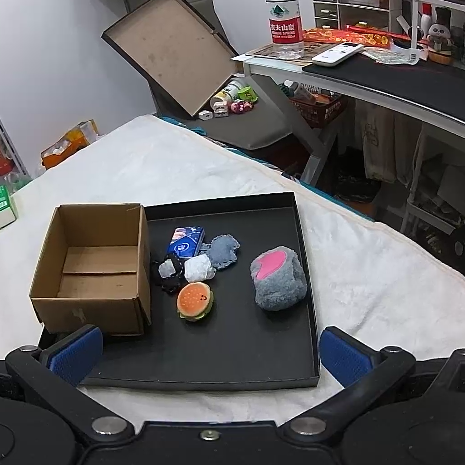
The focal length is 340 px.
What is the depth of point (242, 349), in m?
0.404
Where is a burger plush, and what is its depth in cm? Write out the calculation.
Position in the image: (195, 301)
Endpoints: (195, 282), (195, 321)
Size in the image = 321 - 282 = 39 px
Real size ≈ 5.4 cm
Depth = focal length · real size / size in the image = 340 · 5.4 / 39 = 47.1 cm
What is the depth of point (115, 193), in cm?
71.6
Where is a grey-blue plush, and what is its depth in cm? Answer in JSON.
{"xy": [224, 249], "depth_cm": 50.6}
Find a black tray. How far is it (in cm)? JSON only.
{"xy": [247, 356], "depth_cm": 39.7}
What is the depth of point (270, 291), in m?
0.391
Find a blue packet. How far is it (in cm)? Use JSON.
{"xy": [188, 242], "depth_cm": 52.5}
